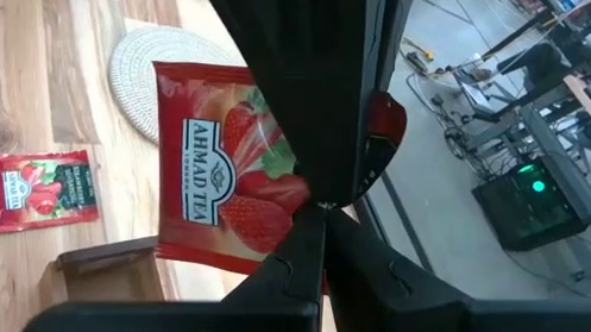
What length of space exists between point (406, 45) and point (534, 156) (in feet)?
4.610

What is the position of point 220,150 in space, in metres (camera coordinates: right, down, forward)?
(-0.023, -0.005, 0.119)

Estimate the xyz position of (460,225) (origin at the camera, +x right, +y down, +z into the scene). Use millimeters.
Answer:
(1015, 364, 2402)

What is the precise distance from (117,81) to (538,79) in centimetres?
326.3

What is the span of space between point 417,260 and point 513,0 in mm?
3249

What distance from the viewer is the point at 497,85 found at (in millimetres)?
3325

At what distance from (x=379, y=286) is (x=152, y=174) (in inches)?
13.99

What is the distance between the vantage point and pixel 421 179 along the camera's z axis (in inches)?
95.12

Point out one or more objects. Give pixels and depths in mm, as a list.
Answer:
- round pale disc [136, 80]: 417 mm
- red tea sachet [220, 163]: 119 mm

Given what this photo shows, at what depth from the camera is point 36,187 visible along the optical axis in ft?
1.010

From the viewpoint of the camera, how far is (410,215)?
2.172 m

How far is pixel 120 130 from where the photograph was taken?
385 mm

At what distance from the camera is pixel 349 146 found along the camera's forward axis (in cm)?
9.0

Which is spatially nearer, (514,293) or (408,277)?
(408,277)

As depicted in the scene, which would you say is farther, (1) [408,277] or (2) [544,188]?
(2) [544,188]

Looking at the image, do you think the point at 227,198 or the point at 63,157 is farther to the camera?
the point at 63,157

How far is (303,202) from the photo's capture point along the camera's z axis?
110 mm

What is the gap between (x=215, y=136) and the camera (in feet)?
0.388
